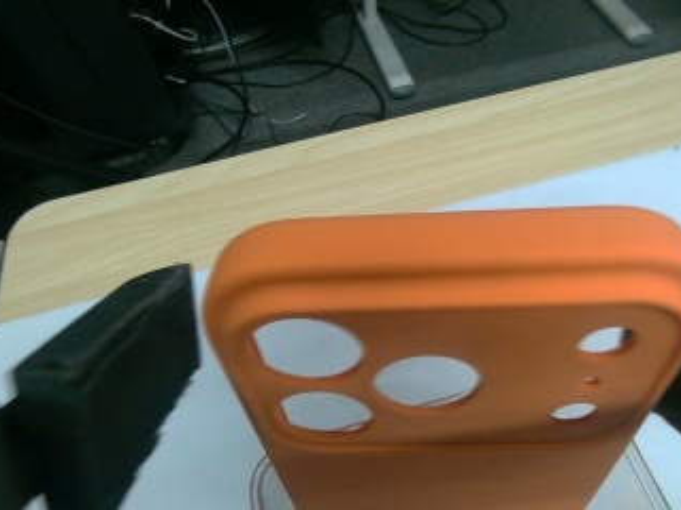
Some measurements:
In terms of depth, which comes first from the camera: the spot at [609, 28] or the spot at [469, 253]? Answer in JSON.
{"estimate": "spot at [469, 253]"}
Which has the larger depth value, the spot at [224, 455] or the spot at [350, 451]? Answer in JSON.
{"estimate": "spot at [224, 455]"}
What depth does the camera see the spot at [579, 324] at, in meters? Answer in JSON.
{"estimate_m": 0.062}
Tell me which of the spot at [437, 387] and the spot at [15, 86] sits nearer to the lens. Answer in JSON.
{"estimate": "spot at [437, 387]"}
How far off is the spot at [224, 455] from the spot at [350, 451], in meters? Answer in JSON.
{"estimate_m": 0.136}
I want to know how far the spot at [469, 253] is from the spot at [609, 28]. (in meters) Answer in JSON.
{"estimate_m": 1.680}
Find the distance between the spot at [15, 86] and the spot at [437, 387]. (in meters) Answer in JSON.
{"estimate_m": 1.200}
